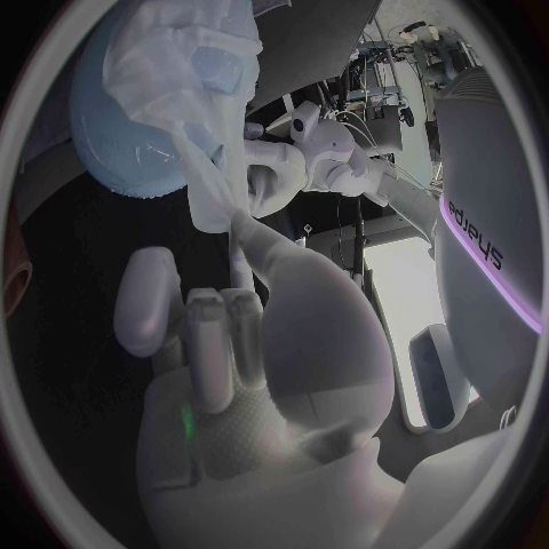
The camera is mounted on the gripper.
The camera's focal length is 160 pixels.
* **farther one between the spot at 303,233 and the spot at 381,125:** spot at 303,233
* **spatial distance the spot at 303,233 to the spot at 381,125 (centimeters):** 202
